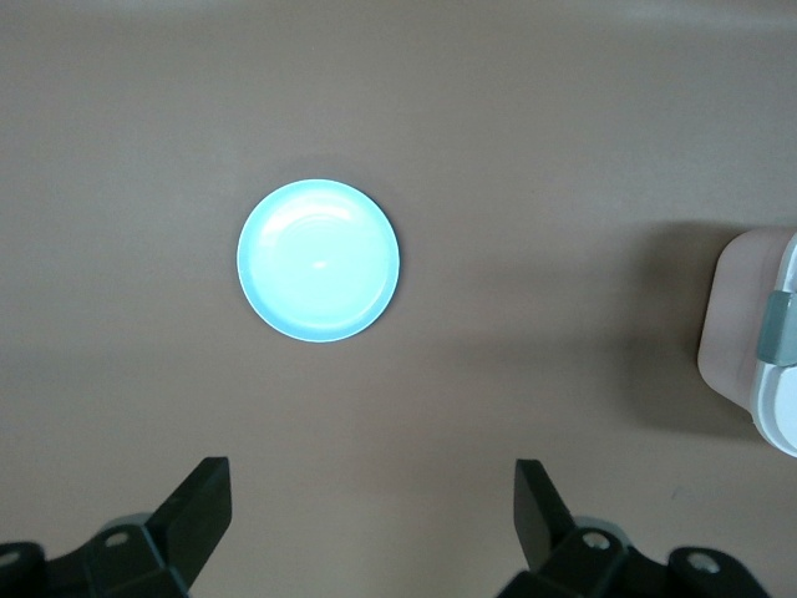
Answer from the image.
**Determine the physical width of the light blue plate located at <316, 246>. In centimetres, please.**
~18.7 cm

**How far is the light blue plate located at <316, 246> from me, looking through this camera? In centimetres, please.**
~56.3 cm

